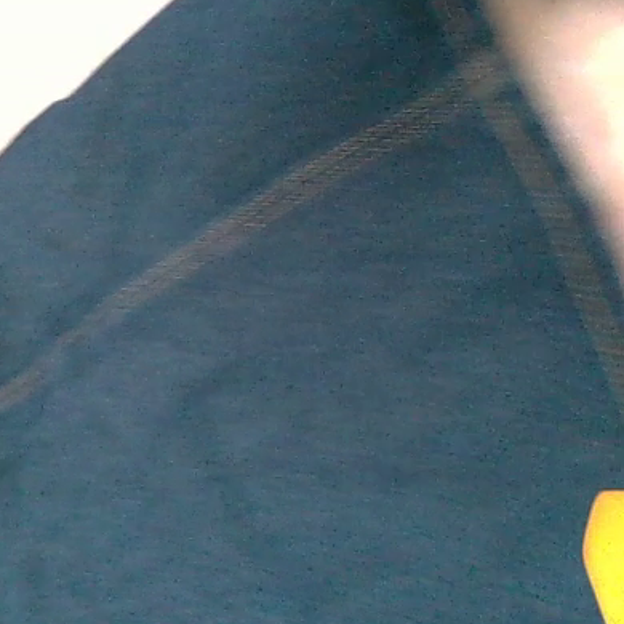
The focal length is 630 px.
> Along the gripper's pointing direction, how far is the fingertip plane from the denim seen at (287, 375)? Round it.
Approx. 5 in.
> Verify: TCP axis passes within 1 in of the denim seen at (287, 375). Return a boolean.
False
